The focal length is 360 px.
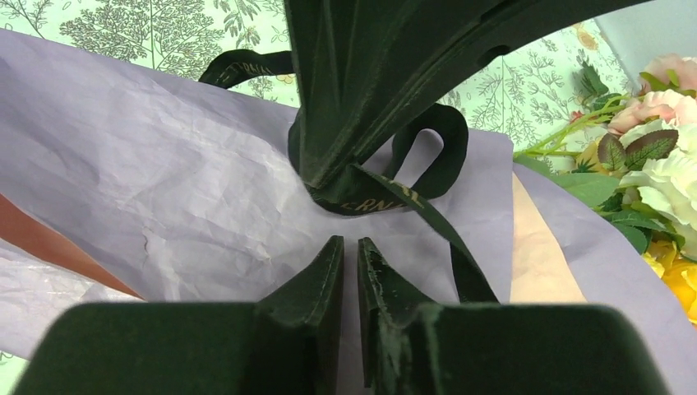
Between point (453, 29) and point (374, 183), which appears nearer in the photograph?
point (453, 29)

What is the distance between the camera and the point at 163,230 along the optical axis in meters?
0.134

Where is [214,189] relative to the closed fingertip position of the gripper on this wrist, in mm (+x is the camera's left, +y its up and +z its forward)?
(59, 23, 5)

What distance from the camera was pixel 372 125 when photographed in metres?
0.119

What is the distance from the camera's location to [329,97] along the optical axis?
127 millimetres

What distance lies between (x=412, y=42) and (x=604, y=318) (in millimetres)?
79

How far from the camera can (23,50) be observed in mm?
149

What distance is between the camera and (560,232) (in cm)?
19.9

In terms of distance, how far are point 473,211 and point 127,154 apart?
0.569 ft

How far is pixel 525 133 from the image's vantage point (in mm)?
330

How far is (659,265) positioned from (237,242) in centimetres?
25.1

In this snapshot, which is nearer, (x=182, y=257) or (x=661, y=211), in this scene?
(x=182, y=257)

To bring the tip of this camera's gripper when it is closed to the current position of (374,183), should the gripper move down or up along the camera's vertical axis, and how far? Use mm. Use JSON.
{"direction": "up", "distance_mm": 25}

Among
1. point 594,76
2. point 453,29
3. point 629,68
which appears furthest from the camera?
point 629,68

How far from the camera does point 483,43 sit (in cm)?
9.6

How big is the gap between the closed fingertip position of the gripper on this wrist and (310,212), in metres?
0.028

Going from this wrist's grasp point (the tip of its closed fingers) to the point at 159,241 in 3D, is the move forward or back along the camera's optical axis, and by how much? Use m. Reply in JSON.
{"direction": "back", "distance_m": 0.019}

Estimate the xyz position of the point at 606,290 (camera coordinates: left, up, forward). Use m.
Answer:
(-0.129, -0.045, 0.179)

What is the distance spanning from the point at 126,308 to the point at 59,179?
12.6 cm

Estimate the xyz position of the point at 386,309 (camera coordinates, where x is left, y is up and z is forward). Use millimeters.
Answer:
(-7, -23, 75)

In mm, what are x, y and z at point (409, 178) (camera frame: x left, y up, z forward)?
(-32, 13, 198)

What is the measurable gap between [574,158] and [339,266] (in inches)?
12.11

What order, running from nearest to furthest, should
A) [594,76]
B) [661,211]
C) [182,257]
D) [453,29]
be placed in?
[453,29] < [182,257] < [661,211] < [594,76]

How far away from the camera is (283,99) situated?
271mm

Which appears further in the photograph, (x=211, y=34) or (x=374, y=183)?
(x=211, y=34)

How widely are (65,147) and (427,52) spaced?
0.138 metres

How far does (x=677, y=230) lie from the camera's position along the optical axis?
0.734 ft
